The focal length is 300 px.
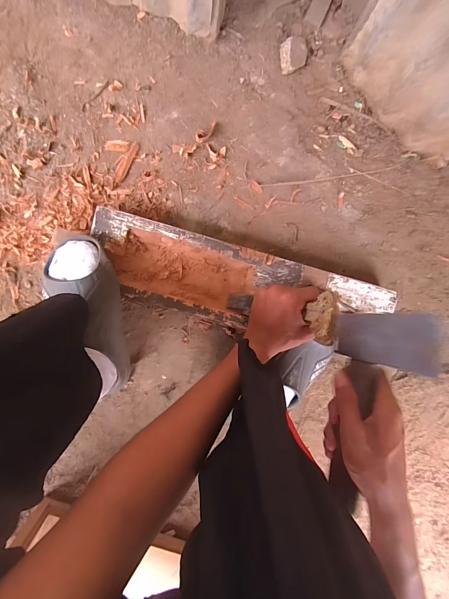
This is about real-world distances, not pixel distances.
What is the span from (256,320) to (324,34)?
1.763 ft

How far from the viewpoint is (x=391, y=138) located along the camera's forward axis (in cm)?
57.7

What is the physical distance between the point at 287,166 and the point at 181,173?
0.634 feet

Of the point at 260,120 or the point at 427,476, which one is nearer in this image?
the point at 260,120

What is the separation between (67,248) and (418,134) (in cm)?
64.0

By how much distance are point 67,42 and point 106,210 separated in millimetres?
286

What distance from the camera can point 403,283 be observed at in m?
0.587

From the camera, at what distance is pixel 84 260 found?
441mm

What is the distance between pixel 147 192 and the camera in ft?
1.733

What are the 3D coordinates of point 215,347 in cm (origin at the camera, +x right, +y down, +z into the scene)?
(-1.7, 9.3, 56.8)

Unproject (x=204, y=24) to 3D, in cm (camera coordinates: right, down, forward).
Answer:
(-3.2, -43.3, 46.6)

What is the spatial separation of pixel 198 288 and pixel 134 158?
0.256m

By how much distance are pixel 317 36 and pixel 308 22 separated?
2.7 cm

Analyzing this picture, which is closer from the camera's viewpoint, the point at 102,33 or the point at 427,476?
the point at 102,33

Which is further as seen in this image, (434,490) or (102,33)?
(434,490)

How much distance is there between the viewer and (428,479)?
2.056 ft

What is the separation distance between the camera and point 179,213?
1.758 feet

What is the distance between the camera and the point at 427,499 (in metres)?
0.631

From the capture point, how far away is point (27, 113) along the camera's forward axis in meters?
0.491

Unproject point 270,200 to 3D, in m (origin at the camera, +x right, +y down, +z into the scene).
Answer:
(0.084, -0.182, 0.543)

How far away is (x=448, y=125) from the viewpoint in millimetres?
494
